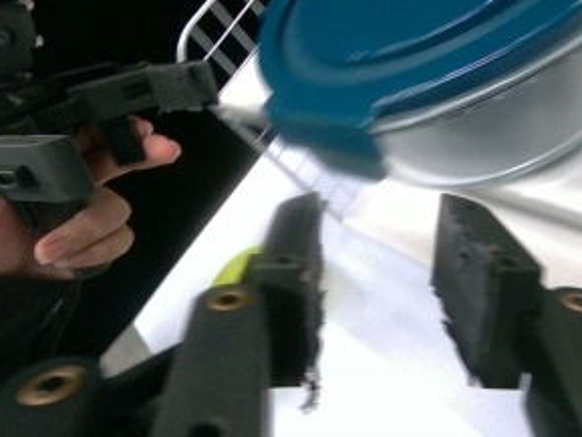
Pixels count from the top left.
Point 182,303 is further than point 212,91 by how much in cm? A rough figure will do. Number only. 34
Give the 3D distance separating point 55,99 and point 532,319. [cm] A rough figure will do. Number only. 25
Is the distance from the camera to point 532,319 greater than the distance to point 538,254? (Y/N) N
At what distance from the camera does point 202,242 appear in cm? A rough figure will do. Number only. 63
how far away is point 182,303 from point 212,91
[cm] A rough figure will do. Number only. 40
